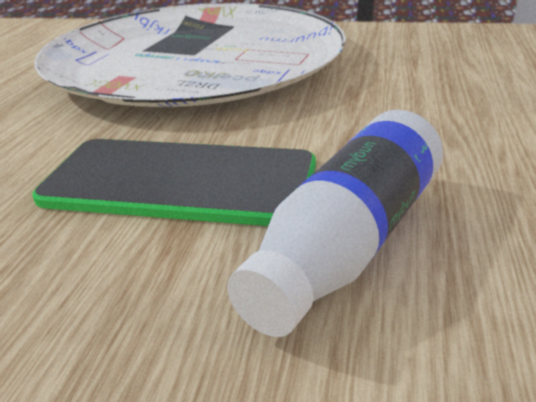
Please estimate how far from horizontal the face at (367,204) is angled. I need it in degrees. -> 45
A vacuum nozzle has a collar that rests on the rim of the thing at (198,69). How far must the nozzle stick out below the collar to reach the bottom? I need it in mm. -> 18
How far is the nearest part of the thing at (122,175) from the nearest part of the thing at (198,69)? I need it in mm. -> 33
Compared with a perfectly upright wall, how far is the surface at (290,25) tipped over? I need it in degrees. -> 63
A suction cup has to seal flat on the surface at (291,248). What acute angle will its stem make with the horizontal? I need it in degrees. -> 70
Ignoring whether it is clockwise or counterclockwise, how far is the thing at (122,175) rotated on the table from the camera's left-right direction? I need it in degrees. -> 11
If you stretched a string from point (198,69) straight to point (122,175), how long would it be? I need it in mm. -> 183
